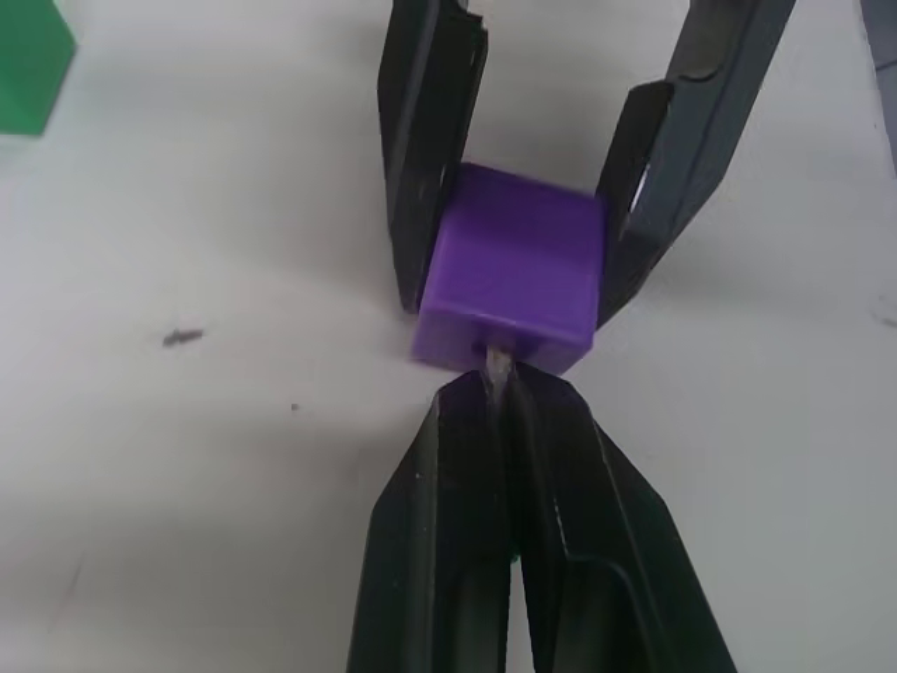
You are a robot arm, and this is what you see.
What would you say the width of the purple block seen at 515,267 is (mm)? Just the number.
29
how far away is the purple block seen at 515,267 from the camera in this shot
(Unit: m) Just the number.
0.093
